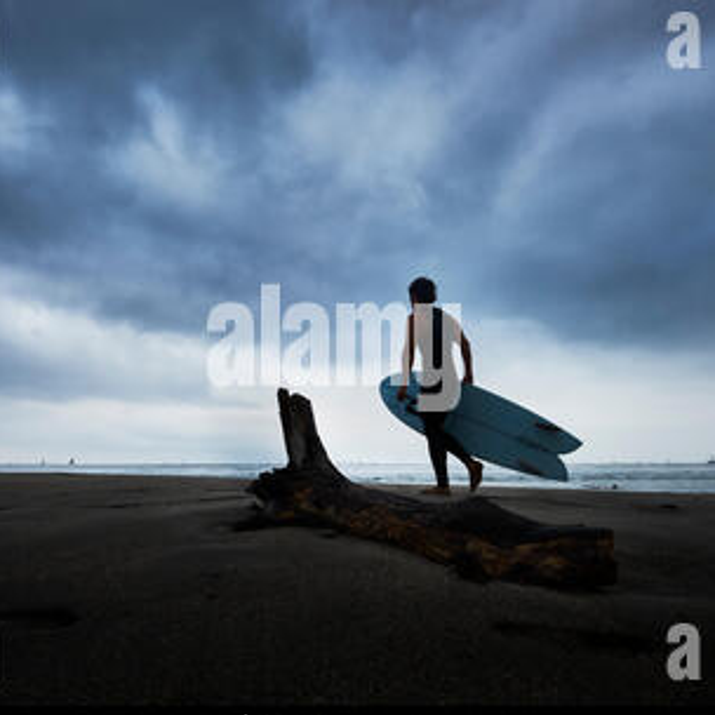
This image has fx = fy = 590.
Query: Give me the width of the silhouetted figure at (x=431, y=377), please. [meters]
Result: Probably around 0.59 meters.
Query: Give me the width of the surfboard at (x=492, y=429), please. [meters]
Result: Probably around 0.54 meters.
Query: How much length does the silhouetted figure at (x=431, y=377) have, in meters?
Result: Maybe 1.76 meters.
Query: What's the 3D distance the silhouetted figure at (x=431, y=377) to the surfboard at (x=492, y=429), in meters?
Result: About 0.69 meters.
